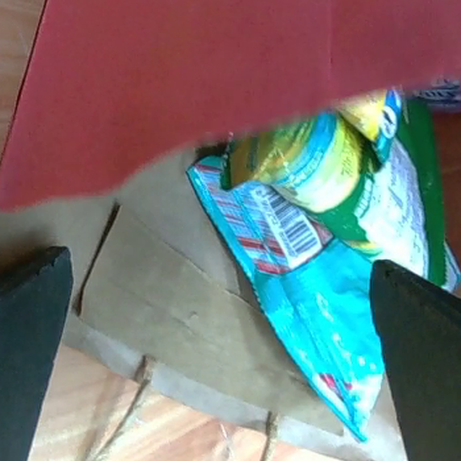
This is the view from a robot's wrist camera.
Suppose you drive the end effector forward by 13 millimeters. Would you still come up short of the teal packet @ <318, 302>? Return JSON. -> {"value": true}
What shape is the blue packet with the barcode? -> It is roughly a long, flat rectangle.
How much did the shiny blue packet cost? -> Can't tell from the photo.
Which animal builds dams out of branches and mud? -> The beaver
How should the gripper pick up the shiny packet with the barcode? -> Pinch it gently by an edge so the thin wrapper doesn't tear or its contents get crushed.
